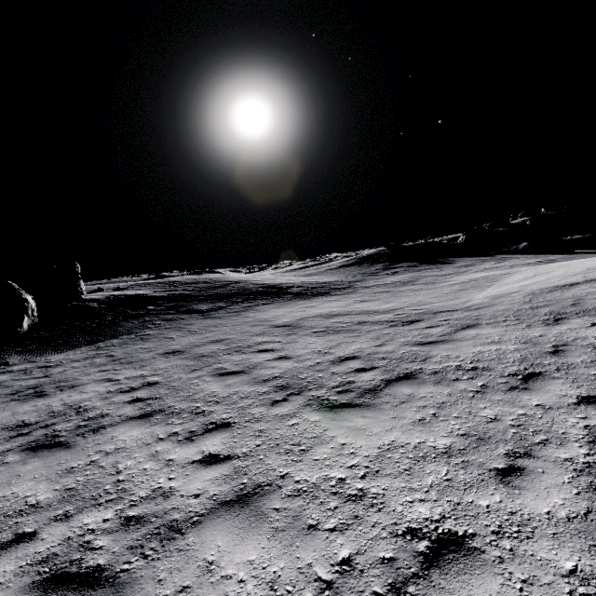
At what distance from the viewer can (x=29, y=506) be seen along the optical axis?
13.8 feet

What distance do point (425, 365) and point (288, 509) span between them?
185 inches

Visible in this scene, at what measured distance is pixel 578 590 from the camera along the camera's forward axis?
2.17 meters

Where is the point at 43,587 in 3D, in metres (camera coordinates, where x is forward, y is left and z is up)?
(2.92, 2.50, -2.83)

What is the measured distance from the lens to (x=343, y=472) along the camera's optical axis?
3846 millimetres

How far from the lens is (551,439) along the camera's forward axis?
3816 millimetres

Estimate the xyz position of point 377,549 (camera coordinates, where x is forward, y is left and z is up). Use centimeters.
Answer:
(273, -73, -231)

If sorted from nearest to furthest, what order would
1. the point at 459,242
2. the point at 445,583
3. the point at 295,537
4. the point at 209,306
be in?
the point at 445,583 < the point at 295,537 < the point at 209,306 < the point at 459,242

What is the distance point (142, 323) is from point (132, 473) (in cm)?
1470

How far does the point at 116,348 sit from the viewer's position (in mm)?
13578

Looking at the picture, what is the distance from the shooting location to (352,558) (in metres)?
2.70

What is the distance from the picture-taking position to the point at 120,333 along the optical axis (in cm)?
1617

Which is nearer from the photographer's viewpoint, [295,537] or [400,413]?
[295,537]

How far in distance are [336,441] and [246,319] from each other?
12.0 meters

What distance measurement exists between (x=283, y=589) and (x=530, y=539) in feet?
7.14

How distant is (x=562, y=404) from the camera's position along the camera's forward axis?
445 centimetres

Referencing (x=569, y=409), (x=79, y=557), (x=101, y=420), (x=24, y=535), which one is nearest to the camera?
(x=79, y=557)

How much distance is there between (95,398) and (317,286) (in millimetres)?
18070

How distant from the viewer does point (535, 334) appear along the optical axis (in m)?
7.36

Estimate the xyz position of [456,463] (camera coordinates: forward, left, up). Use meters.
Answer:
(3.67, -1.95, -2.03)

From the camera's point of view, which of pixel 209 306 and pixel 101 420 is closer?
pixel 101 420

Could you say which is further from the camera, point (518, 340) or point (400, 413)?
point (518, 340)

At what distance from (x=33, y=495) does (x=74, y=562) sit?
2.04 m
